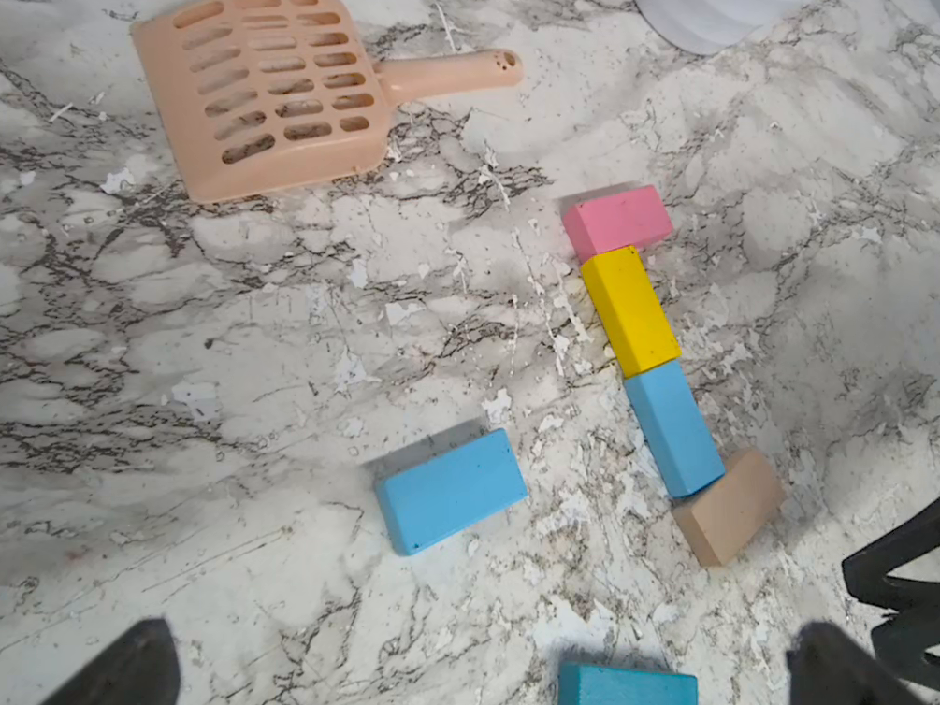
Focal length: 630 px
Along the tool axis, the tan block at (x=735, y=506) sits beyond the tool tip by 17 centimetres.
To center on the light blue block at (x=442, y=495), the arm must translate left.
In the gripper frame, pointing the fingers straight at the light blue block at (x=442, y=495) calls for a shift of 1 centimetre left and 9 centimetres down.
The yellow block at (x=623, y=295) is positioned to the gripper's right.
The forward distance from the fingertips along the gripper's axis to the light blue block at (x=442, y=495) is 13 centimetres.
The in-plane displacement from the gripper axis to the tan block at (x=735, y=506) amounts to 13 centimetres right and 14 centimetres down.
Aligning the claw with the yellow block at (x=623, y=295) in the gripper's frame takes 7 centimetres right and 6 centimetres down.
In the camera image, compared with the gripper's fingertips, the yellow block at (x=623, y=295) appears higher.
